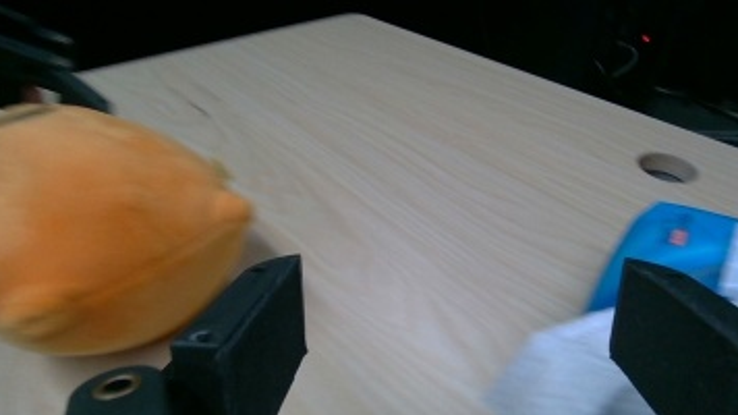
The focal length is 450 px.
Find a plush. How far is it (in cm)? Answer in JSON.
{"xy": [112, 216], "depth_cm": 18.3}
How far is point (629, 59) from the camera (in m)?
1.70
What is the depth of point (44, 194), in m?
0.17
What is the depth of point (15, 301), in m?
0.17
